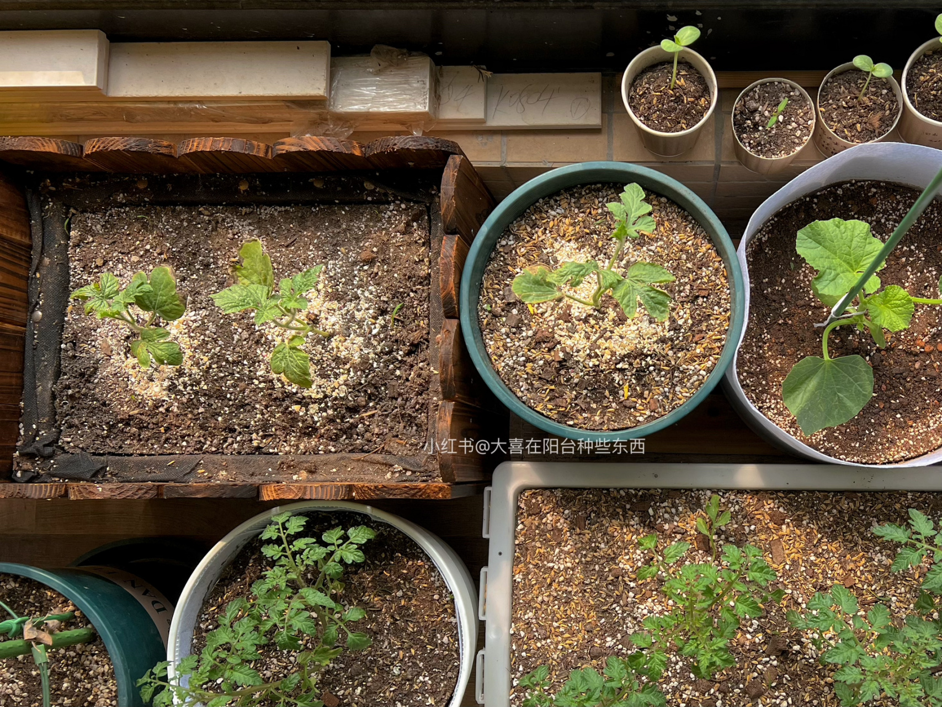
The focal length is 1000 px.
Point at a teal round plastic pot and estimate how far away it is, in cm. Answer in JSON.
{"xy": [546, 190], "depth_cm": 95.5}
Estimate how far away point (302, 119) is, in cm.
104.6
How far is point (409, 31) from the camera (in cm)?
99.7
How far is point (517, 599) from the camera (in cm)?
98.4
